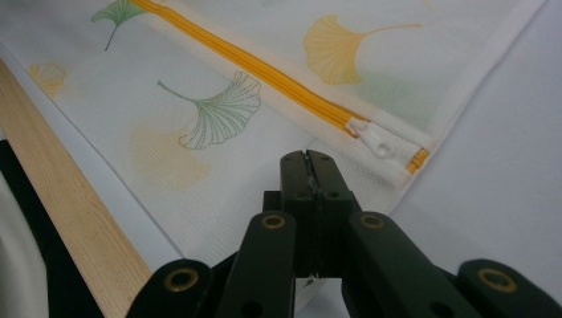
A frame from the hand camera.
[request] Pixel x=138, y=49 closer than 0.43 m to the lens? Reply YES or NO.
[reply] YES
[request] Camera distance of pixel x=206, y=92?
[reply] 0.163 m
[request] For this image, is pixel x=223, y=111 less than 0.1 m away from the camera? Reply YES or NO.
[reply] NO
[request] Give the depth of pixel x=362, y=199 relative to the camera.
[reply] 0.118 m
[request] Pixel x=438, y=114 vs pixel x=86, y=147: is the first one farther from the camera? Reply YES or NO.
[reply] NO
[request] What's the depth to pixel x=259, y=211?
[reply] 0.119 m
